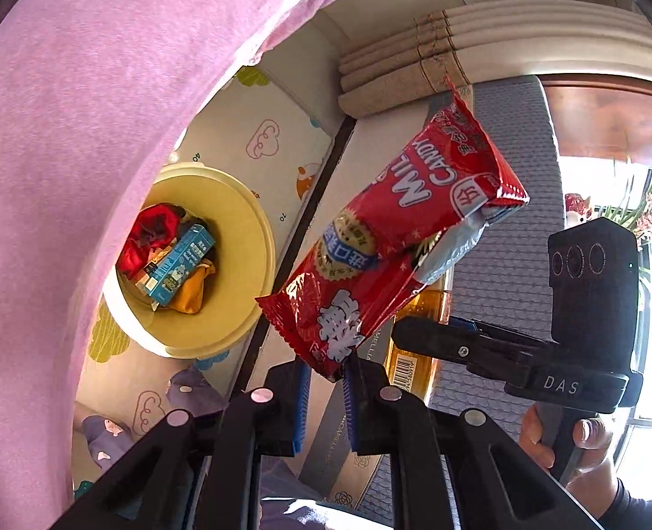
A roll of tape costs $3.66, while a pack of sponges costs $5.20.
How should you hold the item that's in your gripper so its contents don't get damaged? Grip it lightly, without crushing it.
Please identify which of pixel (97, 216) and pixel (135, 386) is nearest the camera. pixel (97, 216)
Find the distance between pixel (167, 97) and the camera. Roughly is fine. ~13 centimetres
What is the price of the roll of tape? $3.66
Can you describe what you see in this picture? A black gripper is holding up a red snack packet, with a yellow bin containing a few items on the left, a grey woven surface on the right, and a person's hand gripping a black device.
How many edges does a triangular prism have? Nine edges
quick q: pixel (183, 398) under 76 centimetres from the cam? yes
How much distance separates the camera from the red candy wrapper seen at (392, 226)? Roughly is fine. ~8 centimetres
